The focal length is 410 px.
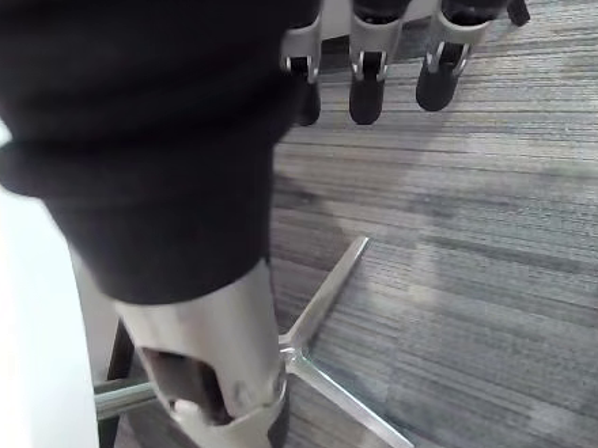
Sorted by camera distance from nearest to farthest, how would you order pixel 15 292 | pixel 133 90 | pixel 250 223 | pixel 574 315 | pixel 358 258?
pixel 133 90 → pixel 250 223 → pixel 15 292 → pixel 574 315 → pixel 358 258

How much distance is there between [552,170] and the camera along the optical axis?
554 mm

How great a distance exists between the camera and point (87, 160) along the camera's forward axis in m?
0.052

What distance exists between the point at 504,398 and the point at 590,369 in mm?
107

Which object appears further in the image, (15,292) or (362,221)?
(362,221)

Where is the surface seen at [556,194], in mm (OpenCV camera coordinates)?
(343, -39, 546)

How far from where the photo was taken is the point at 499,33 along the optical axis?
2.038 ft

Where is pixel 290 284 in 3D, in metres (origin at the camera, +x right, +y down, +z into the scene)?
(-0.016, 0.109, 0.749)

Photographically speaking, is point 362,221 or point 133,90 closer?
point 133,90

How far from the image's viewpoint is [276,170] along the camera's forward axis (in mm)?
811

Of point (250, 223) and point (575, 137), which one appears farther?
point (575, 137)

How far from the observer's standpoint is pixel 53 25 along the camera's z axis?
0.135 ft

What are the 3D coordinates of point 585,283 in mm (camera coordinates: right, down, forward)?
(359, 74, 515)

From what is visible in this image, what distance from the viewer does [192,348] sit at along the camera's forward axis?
7.5 cm

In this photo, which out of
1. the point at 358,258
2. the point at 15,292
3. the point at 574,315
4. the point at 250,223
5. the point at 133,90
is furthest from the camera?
the point at 358,258

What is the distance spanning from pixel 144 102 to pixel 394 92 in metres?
0.707

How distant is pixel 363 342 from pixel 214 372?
2.001ft

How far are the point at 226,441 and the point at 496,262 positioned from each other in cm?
56.2

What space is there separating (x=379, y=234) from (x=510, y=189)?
20.1 cm

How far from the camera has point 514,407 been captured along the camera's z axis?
0.532 m

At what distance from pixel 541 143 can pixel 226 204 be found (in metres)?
0.623

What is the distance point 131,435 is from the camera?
3.033ft

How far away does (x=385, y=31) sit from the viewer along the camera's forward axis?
0.386 ft
